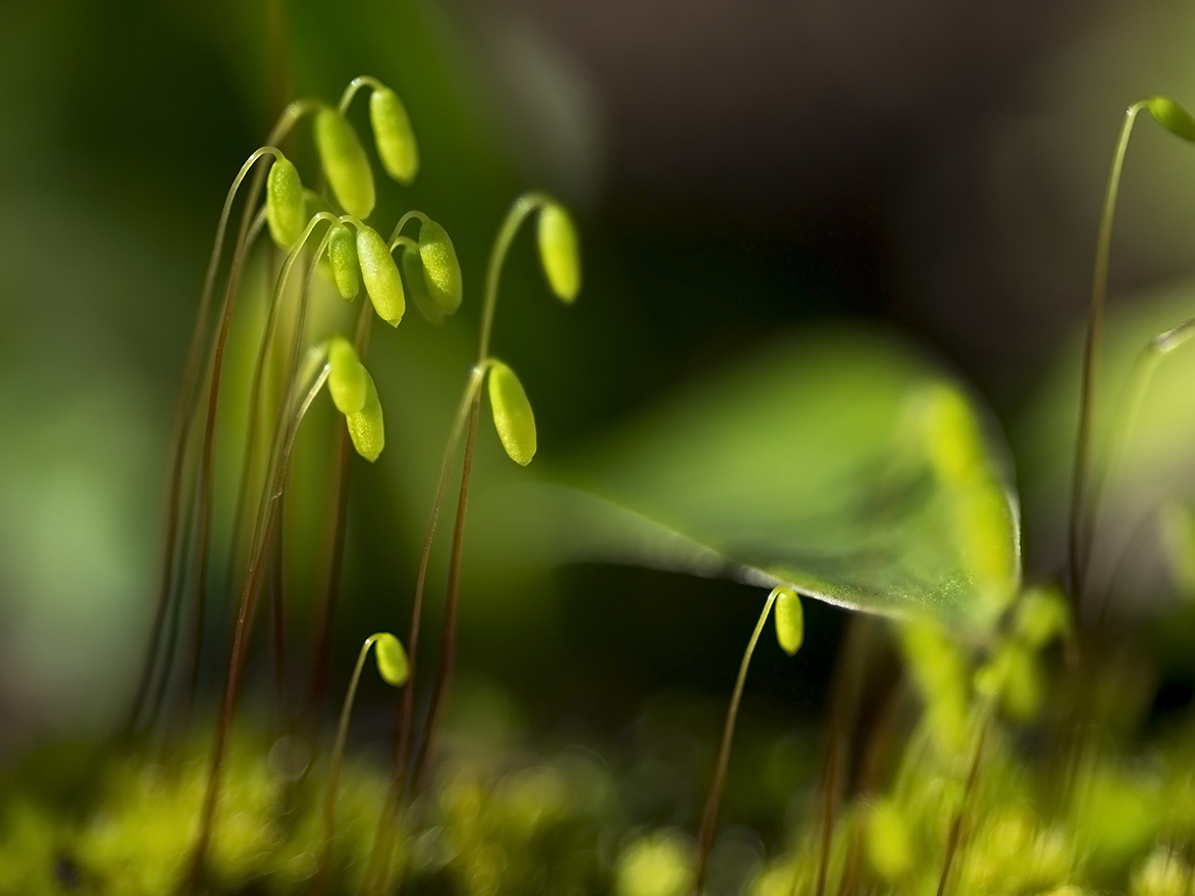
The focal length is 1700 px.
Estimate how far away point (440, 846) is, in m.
0.053
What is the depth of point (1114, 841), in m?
0.052
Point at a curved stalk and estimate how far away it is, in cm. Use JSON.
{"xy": [189, 415], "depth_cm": 4.8}
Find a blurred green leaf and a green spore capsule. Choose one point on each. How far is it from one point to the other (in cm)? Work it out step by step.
Blurred green leaf: at (807, 482), depth ≈ 6.0 cm
Green spore capsule: at (345, 164), depth ≈ 4.4 cm
Gap across the image ≈ 1.5 cm
Depth gap = 6.0 − 4.4 = 1.6 cm
Total distance = √(gap across the image² + depth gap²) = √(1.5² + 1.6²) = 2.2 cm
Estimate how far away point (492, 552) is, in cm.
7.5
